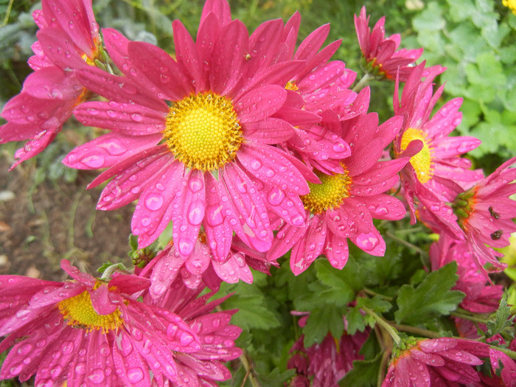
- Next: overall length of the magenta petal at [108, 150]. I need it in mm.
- 25 mm
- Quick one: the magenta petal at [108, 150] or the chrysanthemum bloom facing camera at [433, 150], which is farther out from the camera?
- the chrysanthemum bloom facing camera
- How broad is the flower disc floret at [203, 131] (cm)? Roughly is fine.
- 2 cm
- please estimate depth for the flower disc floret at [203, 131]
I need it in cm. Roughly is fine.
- 14 cm
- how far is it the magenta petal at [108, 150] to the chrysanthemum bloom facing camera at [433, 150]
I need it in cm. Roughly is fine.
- 11 cm
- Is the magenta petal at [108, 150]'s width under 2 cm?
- yes
